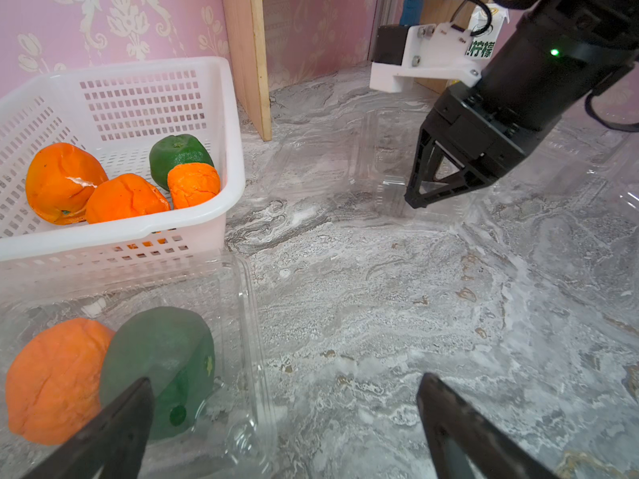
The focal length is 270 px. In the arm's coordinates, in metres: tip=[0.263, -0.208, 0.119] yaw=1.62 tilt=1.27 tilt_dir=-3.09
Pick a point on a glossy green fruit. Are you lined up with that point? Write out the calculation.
Glossy green fruit: pixel (163, 346)
Where the gripper would land if lowered vertically: (290, 451)
Error right in the image: about -0.072 m
Error up in the image: about 0.038 m
Image right, in the arm's axes = (cos(yaw), sin(yaw)) = (cos(1.62), sin(1.62)) = (-0.049, 0.999)
Image up, in the arm's axes = (-sin(yaw), cos(yaw)) = (-0.999, -0.049)
Move = error right * image right + error up * image up = -0.072 * (-0.049, 0.999) + 0.038 * (-0.999, -0.049) = (-0.034, -0.074) m
Target = tip + move = (0.263, -0.208) + (-0.034, -0.074) = (0.229, -0.282) m
Length of the move = sqrt((-0.034)^2 + (-0.074)^2) = 0.081 m
Lined up (within 0.02 m)? 0.081 >= 0.02, so no
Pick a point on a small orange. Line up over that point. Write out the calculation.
Small orange: pixel (64, 177)
Where the gripper would land if lowered vertically: (290, 451)
Error right in the image: about -0.225 m
Error up in the image: about 0.202 m
Image right, in the arm's axes = (cos(yaw), sin(yaw)) = (cos(1.62), sin(1.62)) = (-0.049, 0.999)
Image up, in the arm's axes = (-sin(yaw), cos(yaw)) = (-0.999, -0.049)
Move = error right * image right + error up * image up = -0.225 * (-0.049, 0.999) + 0.202 * (-0.999, -0.049) = (-0.191, -0.235) m
Target = tip + move = (0.263, -0.208) + (-0.191, -0.235) = (0.072, -0.443) m
Length of the move = sqrt((-0.191)^2 + (-0.235)^2) = 0.303 m
Already lined up (within 0.02 m)? 0.303 >= 0.02, so no
